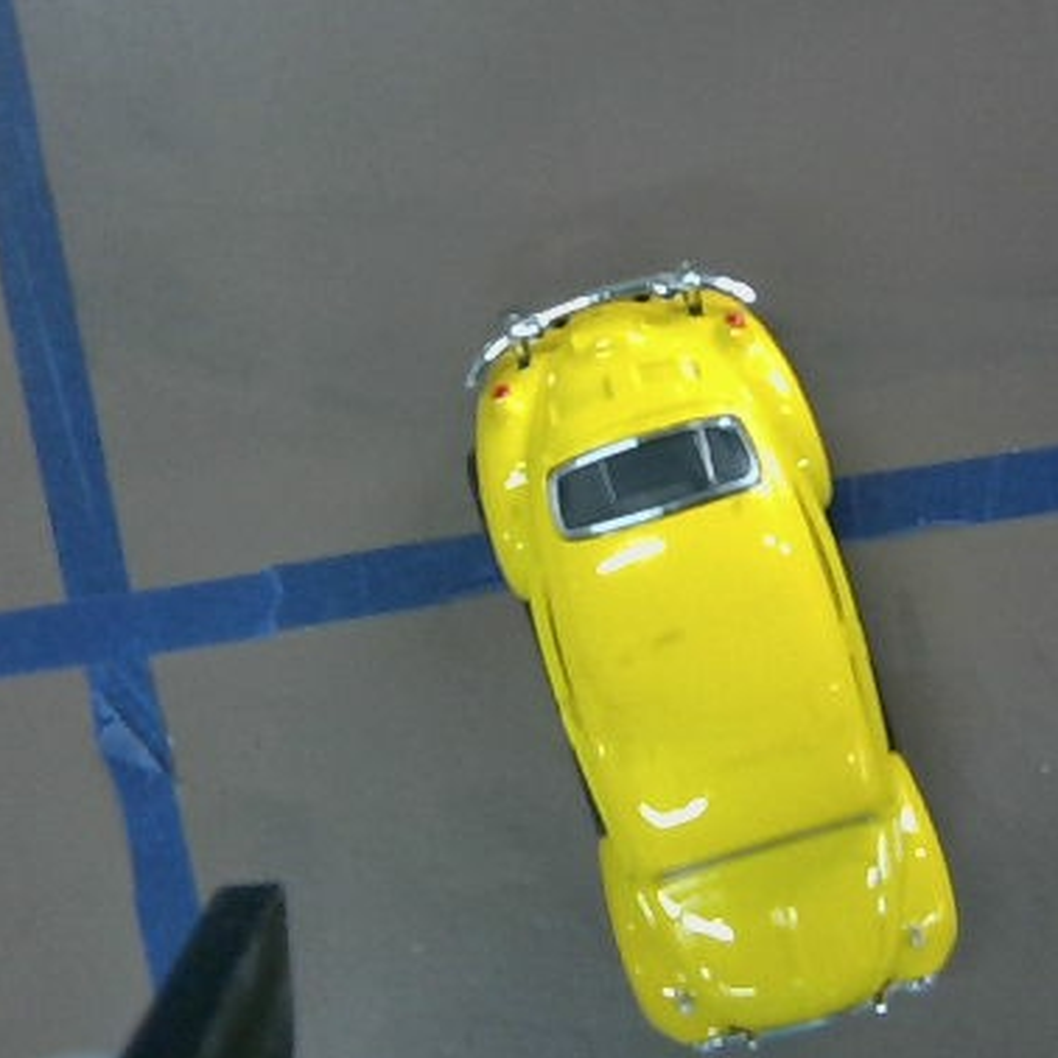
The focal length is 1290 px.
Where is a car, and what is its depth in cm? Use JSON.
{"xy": [645, 466], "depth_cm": 16.1}
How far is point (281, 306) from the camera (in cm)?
19.0
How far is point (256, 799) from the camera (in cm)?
20.0
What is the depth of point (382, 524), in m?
0.194
